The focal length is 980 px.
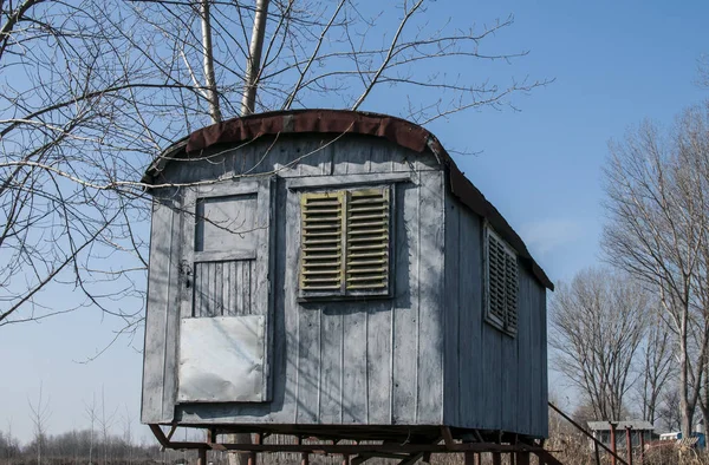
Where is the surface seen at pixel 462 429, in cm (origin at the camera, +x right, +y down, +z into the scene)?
(104, 190, 943)

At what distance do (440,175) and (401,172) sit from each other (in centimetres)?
35

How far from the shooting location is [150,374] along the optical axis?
905 centimetres

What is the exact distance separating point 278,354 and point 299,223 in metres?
1.19

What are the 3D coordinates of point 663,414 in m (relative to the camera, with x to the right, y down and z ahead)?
(21.27, 12.57, 67.25)

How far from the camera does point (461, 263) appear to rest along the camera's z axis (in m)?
8.95

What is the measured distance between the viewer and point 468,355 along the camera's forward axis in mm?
8977

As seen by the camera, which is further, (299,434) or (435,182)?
(299,434)

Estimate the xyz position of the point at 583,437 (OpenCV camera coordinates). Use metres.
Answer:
(6.53, 5.86, 27.91)

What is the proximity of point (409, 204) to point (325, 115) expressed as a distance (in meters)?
1.14

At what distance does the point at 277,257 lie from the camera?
8820 mm

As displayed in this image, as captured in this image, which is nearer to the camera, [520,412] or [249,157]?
[249,157]

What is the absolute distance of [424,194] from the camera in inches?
336

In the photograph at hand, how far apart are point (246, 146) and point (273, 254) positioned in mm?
1102

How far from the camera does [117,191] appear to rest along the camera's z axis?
7.68 m

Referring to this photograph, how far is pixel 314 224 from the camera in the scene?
8773mm

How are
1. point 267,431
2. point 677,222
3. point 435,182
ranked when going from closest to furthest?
point 435,182 → point 267,431 → point 677,222

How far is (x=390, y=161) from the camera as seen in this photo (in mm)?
8703

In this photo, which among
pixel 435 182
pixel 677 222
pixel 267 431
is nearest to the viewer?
pixel 435 182

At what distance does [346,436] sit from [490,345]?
2.07 meters

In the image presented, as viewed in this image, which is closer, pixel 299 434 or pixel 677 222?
pixel 299 434

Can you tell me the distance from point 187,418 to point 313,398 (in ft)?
4.05

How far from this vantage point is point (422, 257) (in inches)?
332
